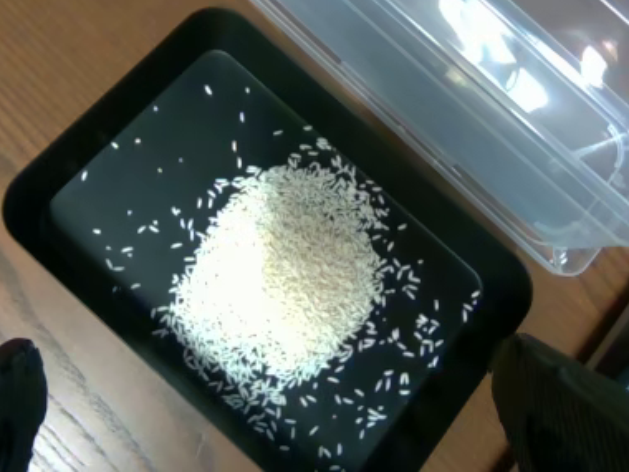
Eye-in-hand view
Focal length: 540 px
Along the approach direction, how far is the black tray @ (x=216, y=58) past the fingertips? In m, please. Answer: 0.294
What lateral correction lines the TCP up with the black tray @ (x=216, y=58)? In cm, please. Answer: 3.5 to the left
